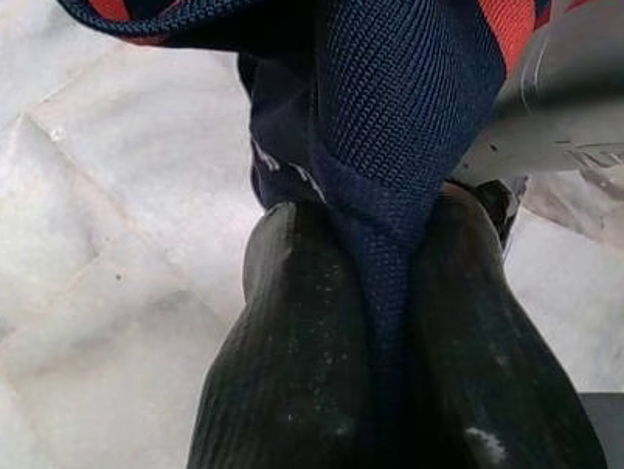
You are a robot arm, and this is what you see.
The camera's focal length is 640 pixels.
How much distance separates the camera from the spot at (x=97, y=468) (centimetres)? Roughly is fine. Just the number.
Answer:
77
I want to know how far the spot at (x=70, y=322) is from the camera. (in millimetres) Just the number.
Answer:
813
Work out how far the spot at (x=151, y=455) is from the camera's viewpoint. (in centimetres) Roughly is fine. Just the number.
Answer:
78
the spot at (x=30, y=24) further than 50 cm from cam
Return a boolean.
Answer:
true
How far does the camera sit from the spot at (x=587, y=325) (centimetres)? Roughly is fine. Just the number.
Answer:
86
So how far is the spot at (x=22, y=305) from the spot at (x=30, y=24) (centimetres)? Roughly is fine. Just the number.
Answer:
42
